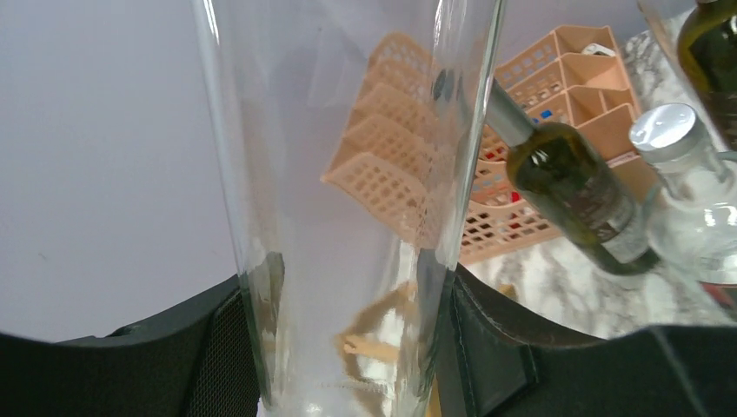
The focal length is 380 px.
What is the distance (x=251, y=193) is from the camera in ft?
0.237

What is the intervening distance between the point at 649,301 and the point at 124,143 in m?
0.664

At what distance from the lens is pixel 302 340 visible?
8.9cm

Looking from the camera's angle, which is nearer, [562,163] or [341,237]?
[341,237]

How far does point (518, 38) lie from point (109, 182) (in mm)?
716

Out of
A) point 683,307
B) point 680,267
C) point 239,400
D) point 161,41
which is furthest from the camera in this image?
point 161,41

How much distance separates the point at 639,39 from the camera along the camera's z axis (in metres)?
0.575

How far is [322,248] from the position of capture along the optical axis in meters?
0.076

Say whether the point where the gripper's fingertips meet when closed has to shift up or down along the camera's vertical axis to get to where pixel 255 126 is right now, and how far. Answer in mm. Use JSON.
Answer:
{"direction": "up", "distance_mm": 34}

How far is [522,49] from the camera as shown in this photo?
0.716 m

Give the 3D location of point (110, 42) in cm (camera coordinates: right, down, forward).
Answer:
(-36.4, -23.8, 51.8)

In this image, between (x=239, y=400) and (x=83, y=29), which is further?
(x=83, y=29)

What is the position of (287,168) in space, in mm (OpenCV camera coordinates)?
(-15, -8, 68)

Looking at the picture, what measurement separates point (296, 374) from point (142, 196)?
519mm

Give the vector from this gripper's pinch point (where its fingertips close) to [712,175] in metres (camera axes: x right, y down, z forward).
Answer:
(0.214, -0.041, 0.077)

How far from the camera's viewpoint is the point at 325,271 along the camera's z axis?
7.9cm

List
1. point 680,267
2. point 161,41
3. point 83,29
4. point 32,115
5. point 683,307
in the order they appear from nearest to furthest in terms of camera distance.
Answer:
point 680,267 → point 683,307 → point 32,115 → point 83,29 → point 161,41

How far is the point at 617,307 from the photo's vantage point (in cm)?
40.3

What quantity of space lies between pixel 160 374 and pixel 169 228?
53.6 cm

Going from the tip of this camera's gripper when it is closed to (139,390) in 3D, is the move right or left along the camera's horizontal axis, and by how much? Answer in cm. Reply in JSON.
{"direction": "left", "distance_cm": 2.6}

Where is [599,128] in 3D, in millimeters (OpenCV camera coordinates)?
(276, -103, 453)

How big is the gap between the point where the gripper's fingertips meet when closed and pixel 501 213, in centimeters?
38.9

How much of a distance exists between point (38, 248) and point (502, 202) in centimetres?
61.2

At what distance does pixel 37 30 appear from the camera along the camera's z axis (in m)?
0.470

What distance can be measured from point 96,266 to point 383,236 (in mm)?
527

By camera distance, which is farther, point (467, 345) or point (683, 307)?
point (683, 307)

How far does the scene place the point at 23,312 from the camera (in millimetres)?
419
